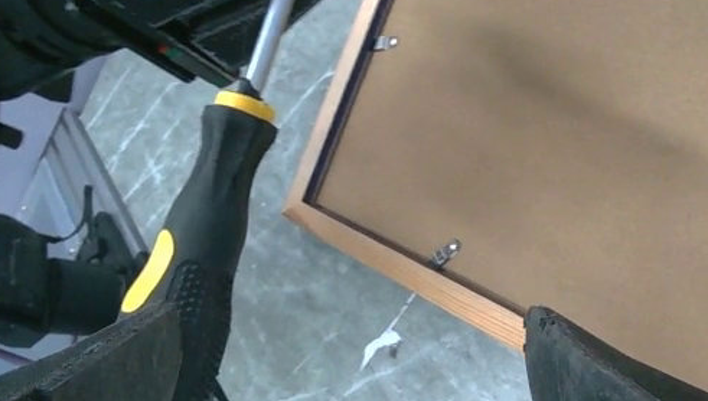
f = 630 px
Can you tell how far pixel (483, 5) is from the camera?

34.3 centimetres

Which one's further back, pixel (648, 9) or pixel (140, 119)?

pixel (140, 119)

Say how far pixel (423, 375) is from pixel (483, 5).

20.2 centimetres

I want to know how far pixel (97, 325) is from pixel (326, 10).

30.9 centimetres

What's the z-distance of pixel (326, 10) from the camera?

45.0 centimetres

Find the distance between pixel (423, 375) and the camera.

32.5 centimetres

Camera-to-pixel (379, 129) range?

37.6 centimetres

